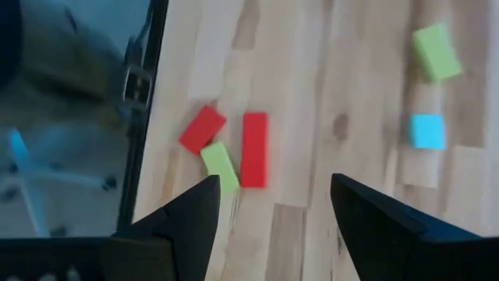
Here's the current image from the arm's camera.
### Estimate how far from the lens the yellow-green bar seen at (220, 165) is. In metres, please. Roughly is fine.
I'd say 0.31 m.

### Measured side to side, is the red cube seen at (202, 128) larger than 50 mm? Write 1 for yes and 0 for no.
0

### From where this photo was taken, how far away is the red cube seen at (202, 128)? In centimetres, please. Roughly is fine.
Somewhere near 32 cm.

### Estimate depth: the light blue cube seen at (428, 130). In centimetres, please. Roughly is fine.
27 cm.

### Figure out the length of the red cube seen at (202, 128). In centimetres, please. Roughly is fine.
Approximately 6 cm.

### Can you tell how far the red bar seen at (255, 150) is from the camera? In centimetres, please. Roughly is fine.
31 cm.

